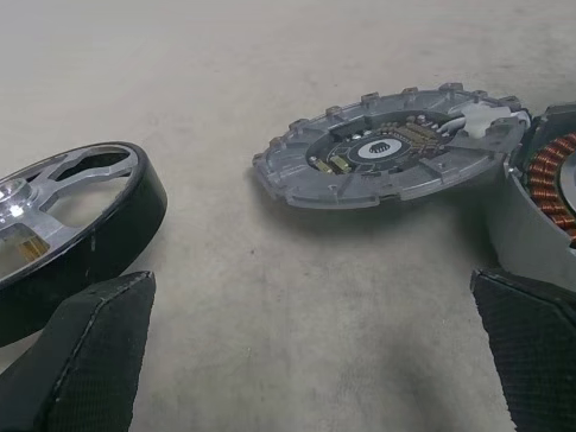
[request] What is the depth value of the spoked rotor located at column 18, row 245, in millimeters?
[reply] 132 mm
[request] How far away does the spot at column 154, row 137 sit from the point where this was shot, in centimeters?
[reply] 21 cm
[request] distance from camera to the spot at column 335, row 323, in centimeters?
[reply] 13 cm
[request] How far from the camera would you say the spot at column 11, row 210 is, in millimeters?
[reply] 133 mm
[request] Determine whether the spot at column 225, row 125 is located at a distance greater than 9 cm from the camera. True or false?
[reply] true
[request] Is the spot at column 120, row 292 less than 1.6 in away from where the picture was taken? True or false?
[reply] false
